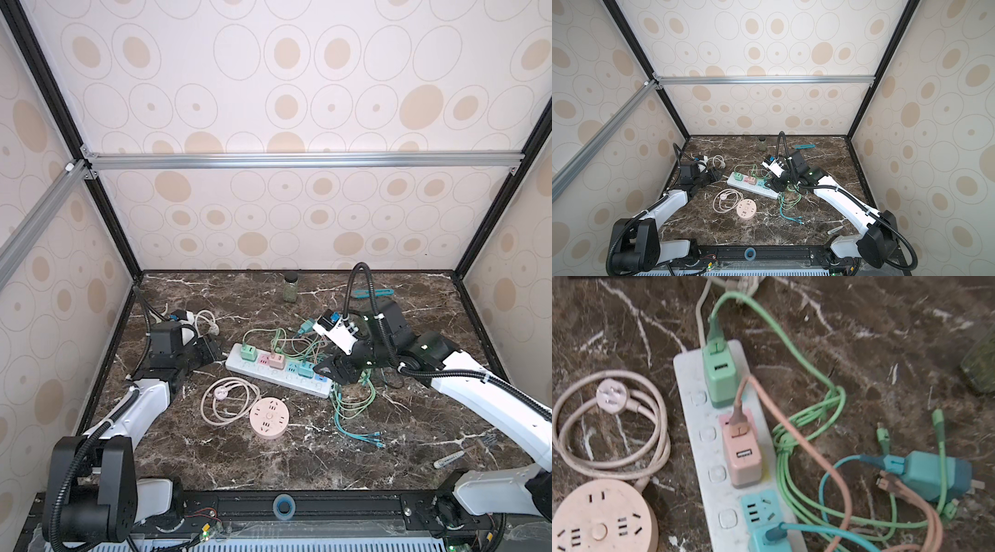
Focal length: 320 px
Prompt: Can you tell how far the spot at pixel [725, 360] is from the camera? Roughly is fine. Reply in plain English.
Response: The depth is 31 cm.

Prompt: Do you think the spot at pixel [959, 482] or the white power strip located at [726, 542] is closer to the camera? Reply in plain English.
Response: Closer: the white power strip located at [726, 542]

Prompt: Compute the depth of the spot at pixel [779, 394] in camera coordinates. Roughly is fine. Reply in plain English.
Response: The spot at pixel [779, 394] sits about 39 cm away.

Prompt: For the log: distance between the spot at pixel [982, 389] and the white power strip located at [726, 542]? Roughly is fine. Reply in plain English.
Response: roughly 31 cm

